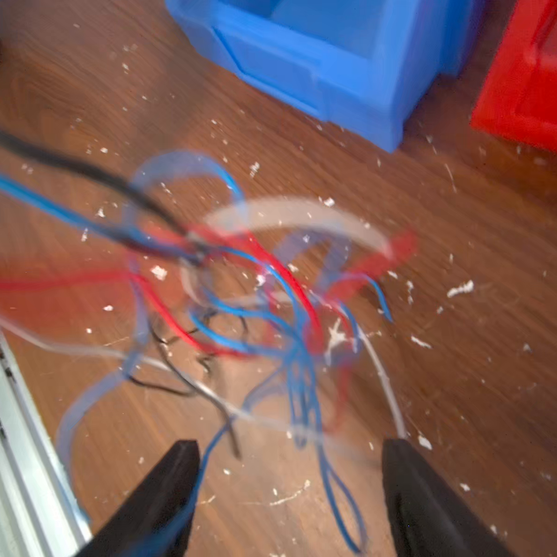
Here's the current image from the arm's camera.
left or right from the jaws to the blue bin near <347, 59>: Right
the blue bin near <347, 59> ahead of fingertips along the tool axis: 105 mm
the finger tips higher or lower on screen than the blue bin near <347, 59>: Lower
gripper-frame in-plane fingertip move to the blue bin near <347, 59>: 31 mm to the right, then 108 mm up
